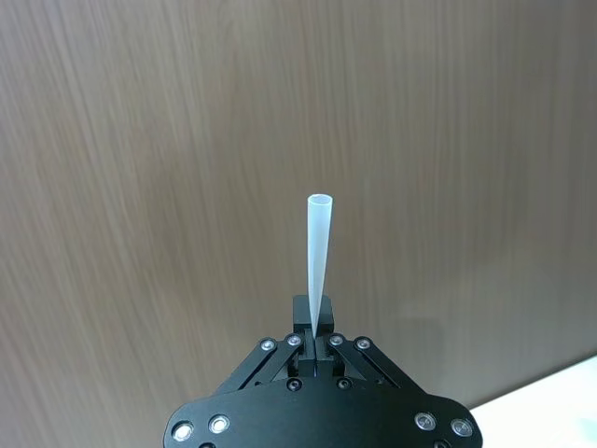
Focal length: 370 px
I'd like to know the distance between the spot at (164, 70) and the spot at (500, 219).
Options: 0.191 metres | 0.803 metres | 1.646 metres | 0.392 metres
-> 0.392 metres
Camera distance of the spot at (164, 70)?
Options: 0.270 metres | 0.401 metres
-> 0.270 metres
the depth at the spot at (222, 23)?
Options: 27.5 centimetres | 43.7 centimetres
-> 27.5 centimetres
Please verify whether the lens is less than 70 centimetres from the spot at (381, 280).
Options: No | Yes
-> Yes
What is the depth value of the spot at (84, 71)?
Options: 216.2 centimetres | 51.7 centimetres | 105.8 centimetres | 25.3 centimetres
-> 25.3 centimetres
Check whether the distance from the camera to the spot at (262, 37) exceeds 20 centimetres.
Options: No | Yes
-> Yes
